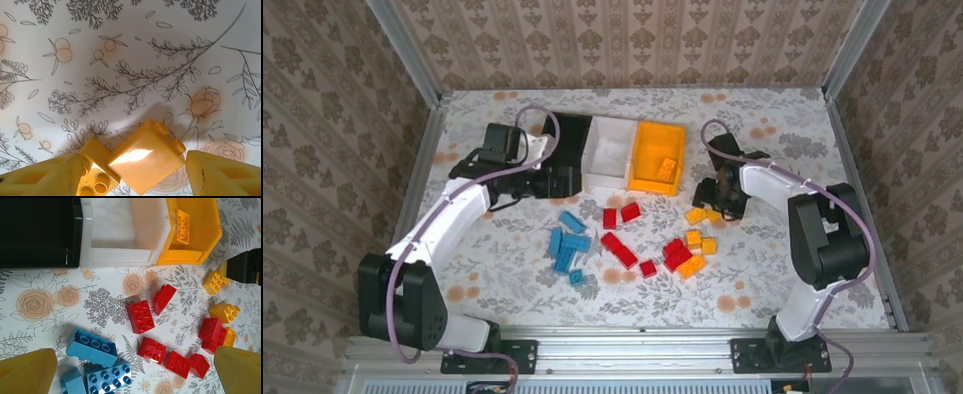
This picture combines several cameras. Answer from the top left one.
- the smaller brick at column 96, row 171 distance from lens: 0.099 metres
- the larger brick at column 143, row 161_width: 0.041 metres
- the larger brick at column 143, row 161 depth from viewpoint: 0.096 metres
